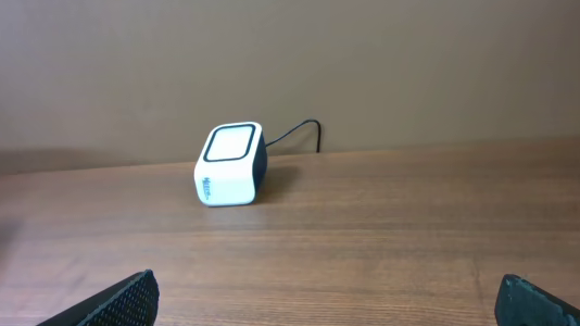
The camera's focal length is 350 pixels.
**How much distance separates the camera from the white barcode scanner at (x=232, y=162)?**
50.4 cm

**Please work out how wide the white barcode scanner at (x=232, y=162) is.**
10.3 cm

